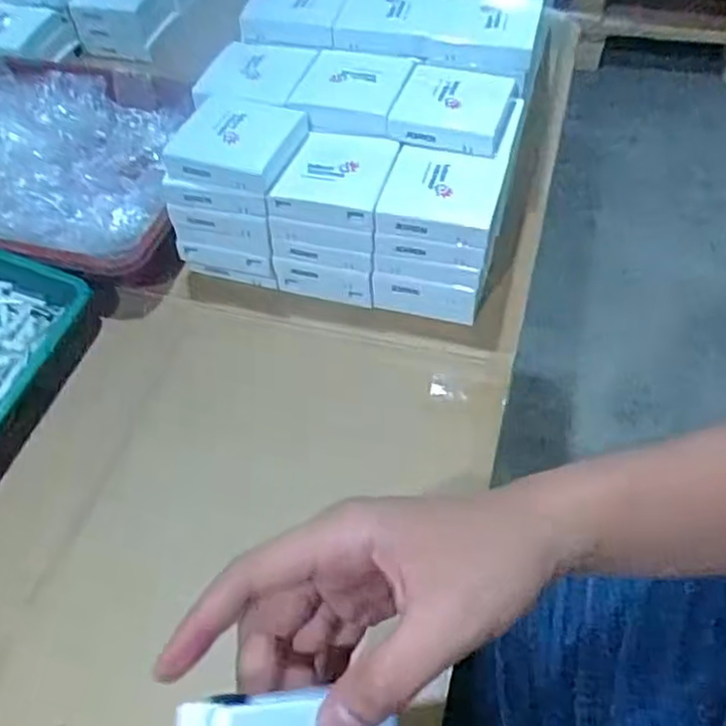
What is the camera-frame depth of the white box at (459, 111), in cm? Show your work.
Edge pixels: (396, 101), (508, 120)
Physical size across the line of sight: about 9.2 cm
Apparent size = sqrt((508 - 396)^2 + (120 - 101)^2) = 114 px
Focal length: about 720 px
Distance from the camera = focal length * physical size / apparent size = 720 * 9.2 / 114 = 58.1 cm
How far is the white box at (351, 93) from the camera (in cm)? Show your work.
Edge pixels: (287, 104), (415, 61)
Physical size across the line of sight: about 11.2 cm
Apparent size = sqrt((415 - 287)^2 + (104 - 61)^2) = 135 px
Distance from the camera = focal length * physical size / apparent size = 720 * 11.2 / 135 = 59.7 cm
